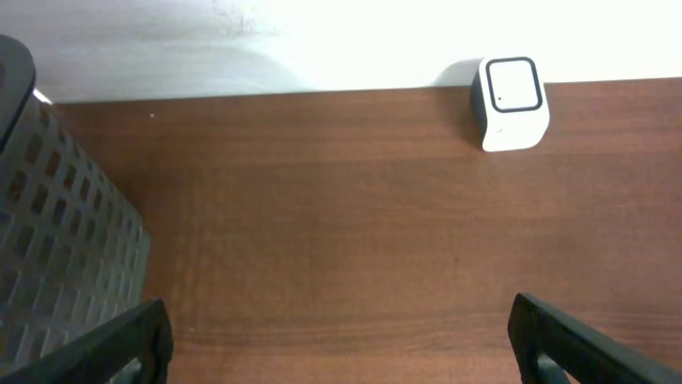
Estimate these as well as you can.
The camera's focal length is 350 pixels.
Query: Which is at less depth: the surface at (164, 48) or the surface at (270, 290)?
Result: surface at (270, 290)
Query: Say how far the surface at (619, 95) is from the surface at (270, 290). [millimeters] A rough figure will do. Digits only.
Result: 654
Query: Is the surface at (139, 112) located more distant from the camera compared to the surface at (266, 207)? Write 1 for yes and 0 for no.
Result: 1
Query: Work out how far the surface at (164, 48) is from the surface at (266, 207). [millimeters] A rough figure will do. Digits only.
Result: 308
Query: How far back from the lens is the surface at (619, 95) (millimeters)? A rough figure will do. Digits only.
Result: 585
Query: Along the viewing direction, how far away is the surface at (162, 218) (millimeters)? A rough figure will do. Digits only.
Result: 518
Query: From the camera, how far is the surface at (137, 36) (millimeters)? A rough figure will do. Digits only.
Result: 533
